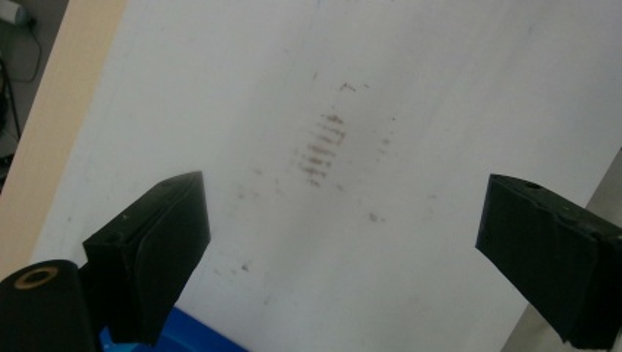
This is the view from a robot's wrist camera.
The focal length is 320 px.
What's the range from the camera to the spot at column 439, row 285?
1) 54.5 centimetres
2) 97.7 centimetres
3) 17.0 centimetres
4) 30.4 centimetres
4
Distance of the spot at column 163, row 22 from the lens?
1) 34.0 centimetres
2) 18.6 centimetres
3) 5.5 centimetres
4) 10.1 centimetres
1
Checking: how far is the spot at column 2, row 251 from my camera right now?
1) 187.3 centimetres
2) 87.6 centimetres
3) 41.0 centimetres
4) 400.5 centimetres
3
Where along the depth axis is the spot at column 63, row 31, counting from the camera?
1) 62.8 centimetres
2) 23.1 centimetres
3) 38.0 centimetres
3
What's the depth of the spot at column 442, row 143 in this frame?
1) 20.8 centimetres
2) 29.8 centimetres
2
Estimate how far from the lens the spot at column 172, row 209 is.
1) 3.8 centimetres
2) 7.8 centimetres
2
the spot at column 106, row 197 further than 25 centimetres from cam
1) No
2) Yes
2
